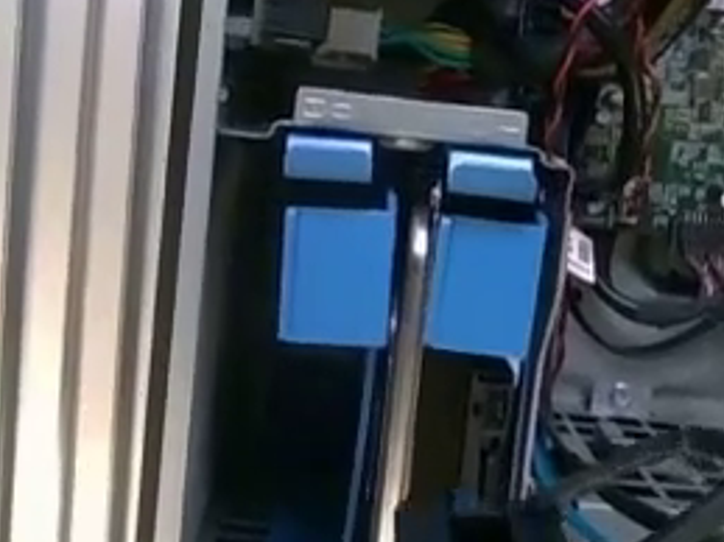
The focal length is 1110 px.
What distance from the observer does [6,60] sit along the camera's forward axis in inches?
14.01

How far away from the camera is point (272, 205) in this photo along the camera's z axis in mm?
219

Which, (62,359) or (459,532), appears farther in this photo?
(62,359)

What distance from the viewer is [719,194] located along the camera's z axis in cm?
34.7

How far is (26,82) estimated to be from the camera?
14.06 inches

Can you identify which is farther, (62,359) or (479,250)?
(62,359)

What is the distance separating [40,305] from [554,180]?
0.695 ft

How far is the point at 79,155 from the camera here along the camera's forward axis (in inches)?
14.21

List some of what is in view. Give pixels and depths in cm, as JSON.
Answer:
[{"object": "disk", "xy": [403, 370], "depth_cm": 22.3}]

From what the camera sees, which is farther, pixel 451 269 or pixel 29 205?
pixel 29 205

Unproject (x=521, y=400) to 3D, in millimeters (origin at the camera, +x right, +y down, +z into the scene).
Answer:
(32, 26, 223)

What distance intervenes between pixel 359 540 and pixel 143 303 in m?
0.15

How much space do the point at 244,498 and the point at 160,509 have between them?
0.378ft

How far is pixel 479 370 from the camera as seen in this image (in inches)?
8.68

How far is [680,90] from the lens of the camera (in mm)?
342

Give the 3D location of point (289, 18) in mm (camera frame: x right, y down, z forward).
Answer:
(-14, -51, 219)

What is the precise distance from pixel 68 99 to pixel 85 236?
0.04m

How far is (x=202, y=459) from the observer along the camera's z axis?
0.856 feet
